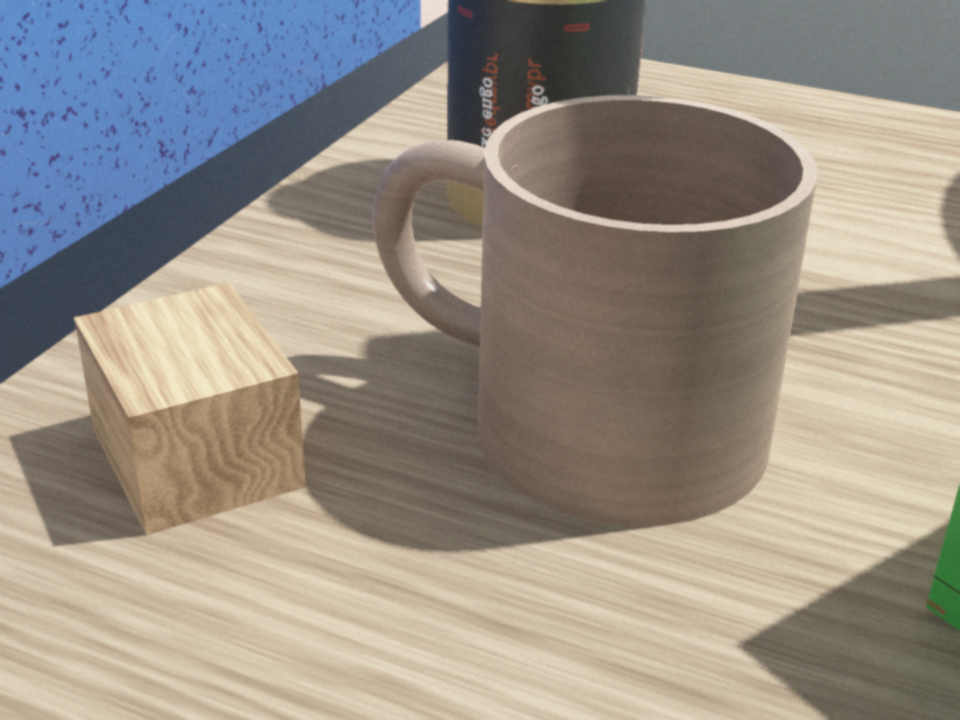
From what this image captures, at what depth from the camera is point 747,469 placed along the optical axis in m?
0.309

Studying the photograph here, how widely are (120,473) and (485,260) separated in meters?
0.099

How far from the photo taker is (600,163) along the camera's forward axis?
1.086 ft

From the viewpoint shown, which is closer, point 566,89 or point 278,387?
point 278,387

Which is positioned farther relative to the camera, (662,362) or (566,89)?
(566,89)

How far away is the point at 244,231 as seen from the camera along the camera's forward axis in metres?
0.425

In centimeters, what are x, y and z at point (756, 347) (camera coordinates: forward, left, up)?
(28.8, -6.0, 0.3)

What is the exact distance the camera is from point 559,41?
0.391 m

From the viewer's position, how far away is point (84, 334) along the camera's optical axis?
12.15 inches

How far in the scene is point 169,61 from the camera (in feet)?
2.516

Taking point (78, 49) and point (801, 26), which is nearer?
point (801, 26)

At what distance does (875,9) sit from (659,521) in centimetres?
41.8

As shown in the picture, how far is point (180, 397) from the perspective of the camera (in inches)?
11.32

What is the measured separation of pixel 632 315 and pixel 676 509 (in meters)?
0.054

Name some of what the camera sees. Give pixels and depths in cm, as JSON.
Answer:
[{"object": "mug", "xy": [620, 312], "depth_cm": 27.5}]

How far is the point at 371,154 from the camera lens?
1.568ft

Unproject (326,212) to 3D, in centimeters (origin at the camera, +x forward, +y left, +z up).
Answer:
(43.8, 5.1, 4.9)

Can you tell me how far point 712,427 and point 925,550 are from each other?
0.057 meters
